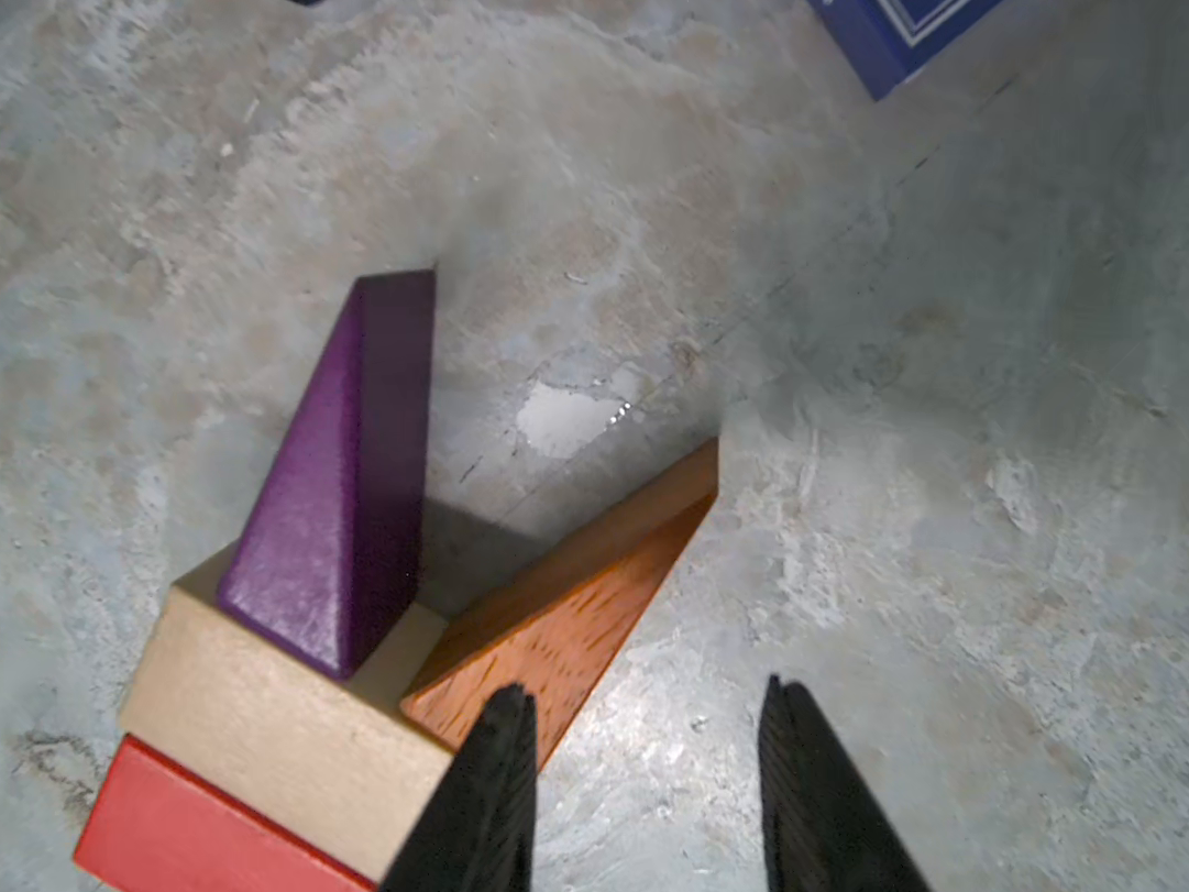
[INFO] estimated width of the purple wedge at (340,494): 28 mm
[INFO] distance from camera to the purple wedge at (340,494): 123 mm
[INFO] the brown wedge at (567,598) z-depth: 122 mm
